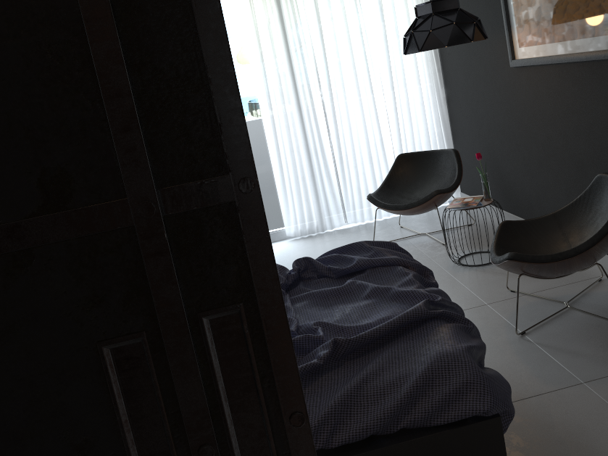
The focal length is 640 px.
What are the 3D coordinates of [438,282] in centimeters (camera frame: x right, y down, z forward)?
(94, 38, 444)

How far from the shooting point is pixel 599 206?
3.64 metres

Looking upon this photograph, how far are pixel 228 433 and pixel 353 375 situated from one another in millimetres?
1475

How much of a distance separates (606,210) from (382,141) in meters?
2.96

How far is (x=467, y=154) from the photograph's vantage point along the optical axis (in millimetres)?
6075

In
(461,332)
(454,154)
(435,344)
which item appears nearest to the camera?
(435,344)

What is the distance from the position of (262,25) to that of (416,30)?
216cm

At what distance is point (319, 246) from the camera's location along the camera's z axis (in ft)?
19.6

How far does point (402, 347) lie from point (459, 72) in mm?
4028

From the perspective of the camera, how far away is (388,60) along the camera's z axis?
6101 millimetres

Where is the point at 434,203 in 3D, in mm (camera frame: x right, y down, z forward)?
(1069, -202, 5204)

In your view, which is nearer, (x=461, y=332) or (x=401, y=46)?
(x=461, y=332)

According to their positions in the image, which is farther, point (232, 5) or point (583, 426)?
point (232, 5)

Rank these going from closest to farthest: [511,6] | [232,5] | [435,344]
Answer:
1. [435,344]
2. [511,6]
3. [232,5]

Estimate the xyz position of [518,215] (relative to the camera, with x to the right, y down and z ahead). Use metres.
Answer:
(1.78, -0.10, 5.24)

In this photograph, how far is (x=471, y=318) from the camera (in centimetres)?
376

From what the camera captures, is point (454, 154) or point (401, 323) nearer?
point (401, 323)

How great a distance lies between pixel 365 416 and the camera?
7.15ft

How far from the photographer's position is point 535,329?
3.46 m

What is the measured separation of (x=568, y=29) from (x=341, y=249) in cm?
199

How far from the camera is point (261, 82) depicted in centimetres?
609

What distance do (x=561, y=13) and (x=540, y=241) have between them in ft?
4.67

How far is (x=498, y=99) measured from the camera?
16.7 ft
